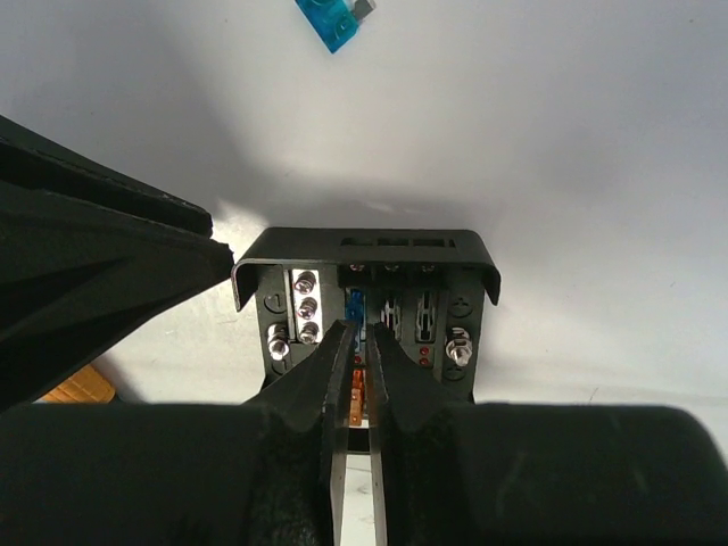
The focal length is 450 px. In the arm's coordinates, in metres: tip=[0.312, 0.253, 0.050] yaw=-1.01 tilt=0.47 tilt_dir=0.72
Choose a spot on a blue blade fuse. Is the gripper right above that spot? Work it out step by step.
Blue blade fuse: pixel (334, 22)
Spot straight below the gripper: (354, 314)
Gap right in the picture ≈ -0.006 m
Gap up in the picture ≈ 0.094 m
Picture right, in the arm's axes = (cos(yaw), sin(yaw)) = (cos(-1.01), sin(-1.01)) = (0.532, -0.847)
Picture up, in the arm's axes = (-sin(yaw), cos(yaw)) = (0.847, 0.532)
Move = gap right * picture right + gap up * picture up = -0.006 * (0.532, -0.847) + 0.094 * (0.847, 0.532) = (0.076, 0.055) m
New position = tip + move = (0.312, 0.253) + (0.076, 0.055) = (0.388, 0.308) m
Distance to move = sqrt(0.076^2 + 0.055^2) = 0.094 m
Lined up (within 0.02 m)? 0.094 >= 0.02, so no
